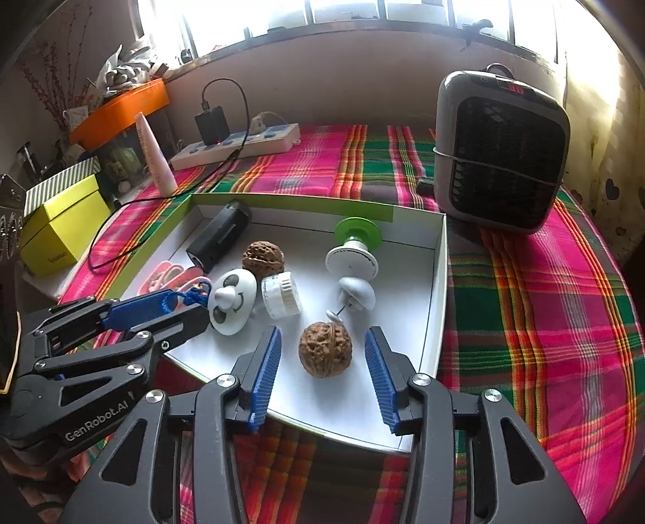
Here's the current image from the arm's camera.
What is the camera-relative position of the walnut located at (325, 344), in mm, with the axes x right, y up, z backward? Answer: (3, -37, -119)
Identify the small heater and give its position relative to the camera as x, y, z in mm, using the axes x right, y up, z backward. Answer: (128, 96, -119)
